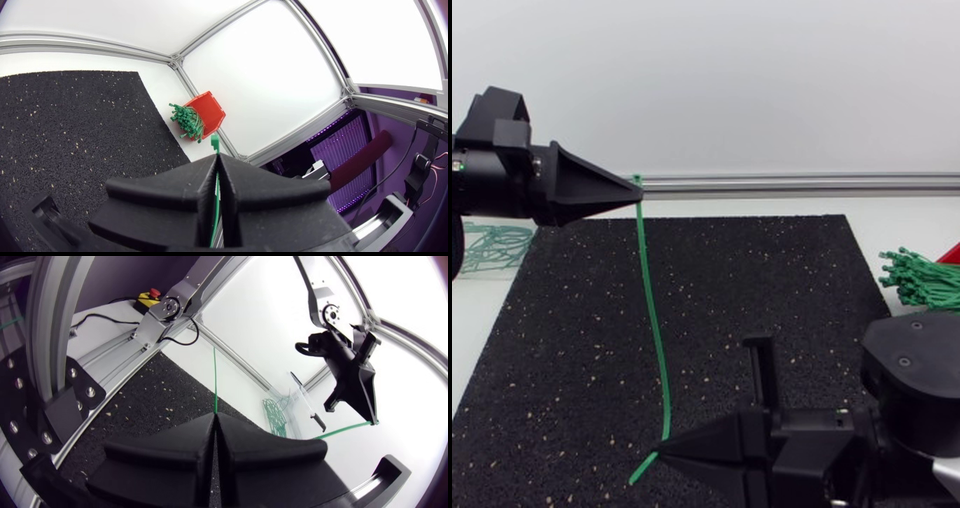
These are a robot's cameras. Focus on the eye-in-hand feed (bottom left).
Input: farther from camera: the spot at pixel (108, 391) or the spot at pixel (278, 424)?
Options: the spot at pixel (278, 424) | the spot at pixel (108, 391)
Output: the spot at pixel (278, 424)
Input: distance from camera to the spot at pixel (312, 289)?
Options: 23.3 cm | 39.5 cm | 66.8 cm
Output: 23.3 cm
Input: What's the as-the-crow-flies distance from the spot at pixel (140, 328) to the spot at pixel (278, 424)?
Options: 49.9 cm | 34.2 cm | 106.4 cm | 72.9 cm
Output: 49.9 cm
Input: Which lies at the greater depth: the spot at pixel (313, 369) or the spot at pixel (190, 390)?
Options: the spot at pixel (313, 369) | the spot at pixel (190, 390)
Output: the spot at pixel (313, 369)
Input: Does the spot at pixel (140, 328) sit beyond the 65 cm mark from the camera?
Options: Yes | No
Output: No
